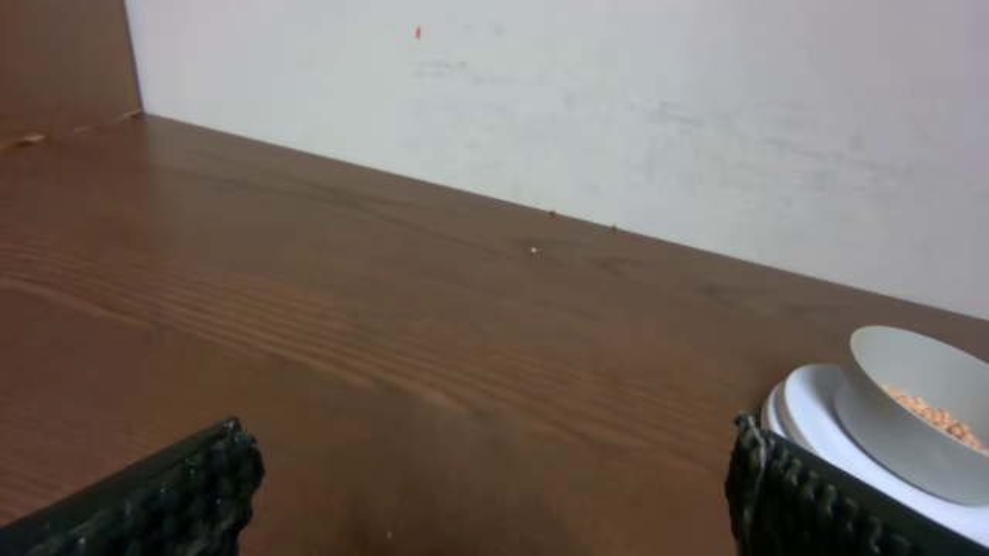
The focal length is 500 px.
(1) How far forward, along the gripper's axis, is the bowl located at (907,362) from the tips of the jaws?
[a] 21.4 cm [b] 2.1 cm [c] 9.8 cm [d] 4.5 cm
Solution: a
(2) Along the line the hand is pointing, how far ahead of the fingertips does the white scale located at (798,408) lie?
[a] 18.3 cm [b] 12.8 cm [c] 9.0 cm
Solution: a
(3) How far to the side of the end effector does the white scale lie?
[a] left by 19.5 cm [b] right by 19.5 cm
Solution: b
(4) lateral delta fingertips to the bowl
[a] right by 28.4 cm [b] left by 28.4 cm
Solution: a
